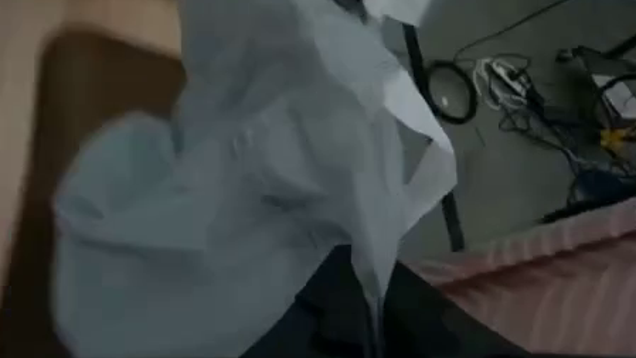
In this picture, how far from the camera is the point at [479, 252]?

108 cm

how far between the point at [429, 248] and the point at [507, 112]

92 cm

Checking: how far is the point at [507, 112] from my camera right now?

216 cm

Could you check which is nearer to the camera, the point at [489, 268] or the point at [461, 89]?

The point at [489, 268]

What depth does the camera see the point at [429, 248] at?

162 cm

